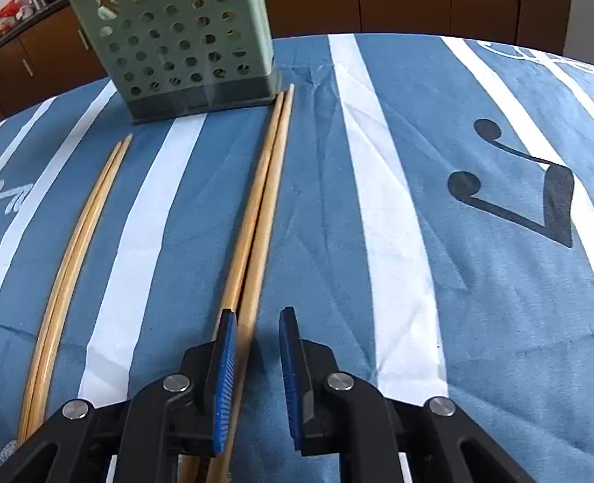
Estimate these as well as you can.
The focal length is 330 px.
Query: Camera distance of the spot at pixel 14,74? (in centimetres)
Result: 105.3
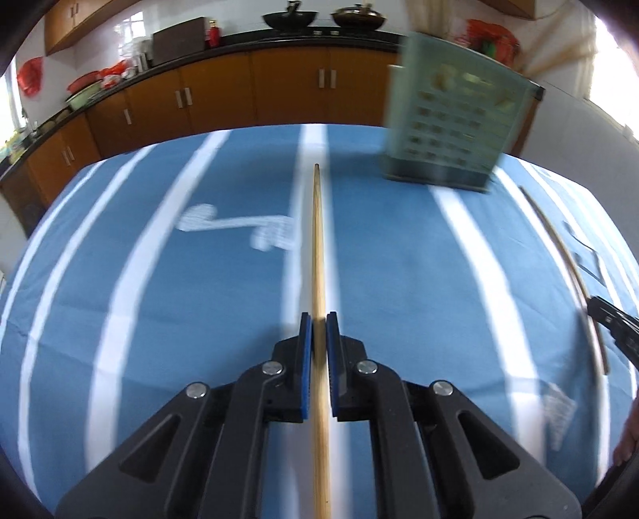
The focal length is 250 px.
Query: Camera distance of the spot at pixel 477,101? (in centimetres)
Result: 14.4
